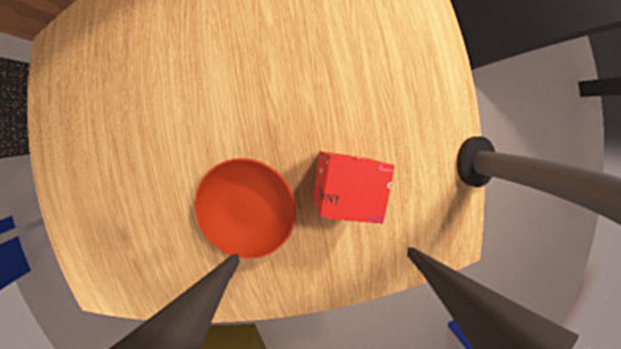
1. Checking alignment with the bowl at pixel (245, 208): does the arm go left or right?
The bowl at pixel (245, 208)? left.
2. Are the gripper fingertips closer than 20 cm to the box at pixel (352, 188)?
Yes.
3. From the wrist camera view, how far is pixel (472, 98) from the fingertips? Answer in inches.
15.4 in.
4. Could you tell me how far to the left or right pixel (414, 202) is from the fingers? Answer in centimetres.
Roughly 16.3 cm to the right for pixel (414, 202).
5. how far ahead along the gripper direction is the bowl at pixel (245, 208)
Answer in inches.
7.9 in from the fingertips.
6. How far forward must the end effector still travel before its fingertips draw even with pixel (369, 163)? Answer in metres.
Approx. 0.116 m.
